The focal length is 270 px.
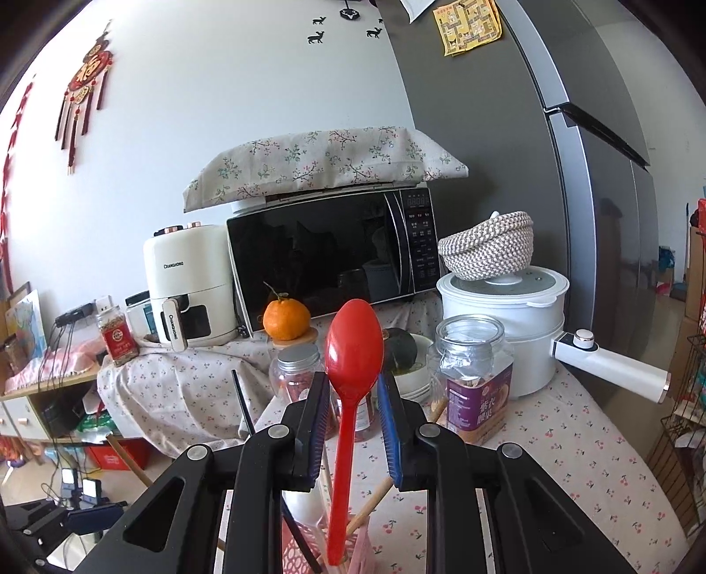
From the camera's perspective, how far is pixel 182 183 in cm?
68.3

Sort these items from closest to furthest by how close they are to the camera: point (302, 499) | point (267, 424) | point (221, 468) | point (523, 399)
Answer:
point (221, 468), point (302, 499), point (523, 399), point (267, 424)

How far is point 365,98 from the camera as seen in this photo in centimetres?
74.3

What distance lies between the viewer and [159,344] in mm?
545

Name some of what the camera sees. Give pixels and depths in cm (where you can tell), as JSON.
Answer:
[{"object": "microwave", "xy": [325, 252], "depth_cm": 54.3}, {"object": "red spoon", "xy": [353, 349], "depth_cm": 11.9}, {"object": "woven basket", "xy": [490, 248], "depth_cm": 35.7}, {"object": "white pot", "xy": [508, 318], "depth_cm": 32.6}, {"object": "holder", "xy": [293, 556]}]

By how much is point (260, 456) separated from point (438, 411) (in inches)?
12.74

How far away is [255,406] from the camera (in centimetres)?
55.6

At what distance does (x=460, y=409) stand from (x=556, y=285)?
238 mm

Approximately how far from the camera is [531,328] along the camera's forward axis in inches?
12.57

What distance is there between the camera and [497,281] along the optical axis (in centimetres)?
39.2

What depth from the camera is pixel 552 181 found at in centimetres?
39.5

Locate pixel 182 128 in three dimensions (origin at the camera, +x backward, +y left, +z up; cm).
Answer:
(-62.2, 58.3, 61.3)

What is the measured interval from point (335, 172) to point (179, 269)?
39.8 centimetres

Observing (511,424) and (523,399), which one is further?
(523,399)

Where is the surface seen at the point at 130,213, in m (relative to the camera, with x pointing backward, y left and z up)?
(-0.647, 0.767, 0.330)

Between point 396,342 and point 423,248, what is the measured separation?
0.257 meters

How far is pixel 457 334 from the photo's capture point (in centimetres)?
30.4

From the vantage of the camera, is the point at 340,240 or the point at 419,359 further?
the point at 340,240
